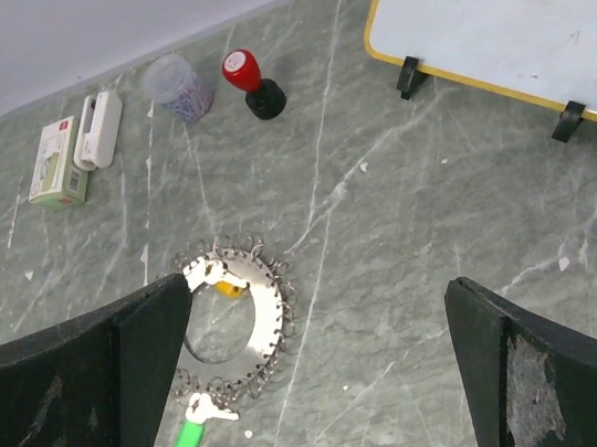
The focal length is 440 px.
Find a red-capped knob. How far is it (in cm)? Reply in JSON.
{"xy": [241, 70], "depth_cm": 42.2}
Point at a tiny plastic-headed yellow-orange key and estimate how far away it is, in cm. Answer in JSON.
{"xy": [229, 290], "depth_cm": 42.6}
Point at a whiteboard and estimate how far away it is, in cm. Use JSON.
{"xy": [545, 38], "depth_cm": 34.7}
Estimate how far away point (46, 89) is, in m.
0.66
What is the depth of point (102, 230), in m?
0.52
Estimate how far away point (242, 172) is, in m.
0.47
